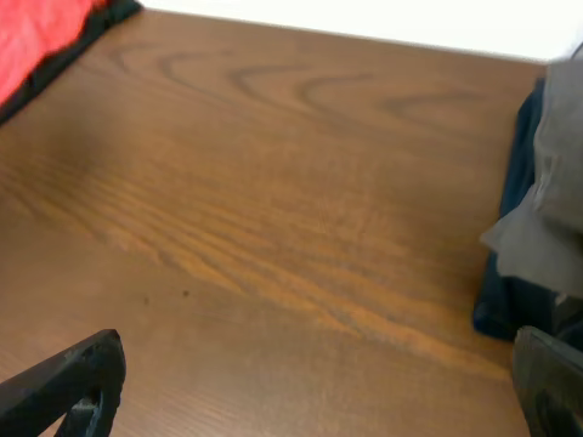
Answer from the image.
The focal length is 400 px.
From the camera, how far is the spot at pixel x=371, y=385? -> About 30.1 centimeters.
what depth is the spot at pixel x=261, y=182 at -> About 41.0 centimeters.
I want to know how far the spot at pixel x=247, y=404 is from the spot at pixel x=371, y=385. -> About 9.8 centimeters.
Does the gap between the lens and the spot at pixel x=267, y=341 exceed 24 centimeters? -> Yes.
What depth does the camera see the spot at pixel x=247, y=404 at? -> About 31.2 centimeters.
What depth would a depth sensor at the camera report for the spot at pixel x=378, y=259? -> About 34.7 centimeters.
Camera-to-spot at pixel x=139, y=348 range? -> About 35.0 centimeters.
